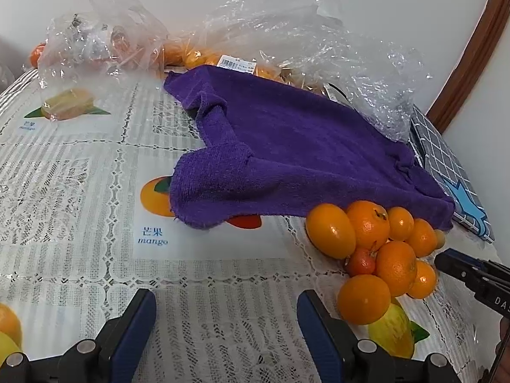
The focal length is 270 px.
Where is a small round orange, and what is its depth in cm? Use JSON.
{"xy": [328, 225], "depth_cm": 16.7}
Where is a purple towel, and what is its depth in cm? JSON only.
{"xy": [285, 149], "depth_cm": 25.5}
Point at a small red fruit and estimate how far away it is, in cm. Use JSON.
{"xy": [361, 262], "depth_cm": 16.4}
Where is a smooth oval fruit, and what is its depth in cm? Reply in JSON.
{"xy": [394, 264], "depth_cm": 15.6}
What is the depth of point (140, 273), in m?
0.13
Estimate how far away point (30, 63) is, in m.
0.25
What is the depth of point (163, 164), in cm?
19.1
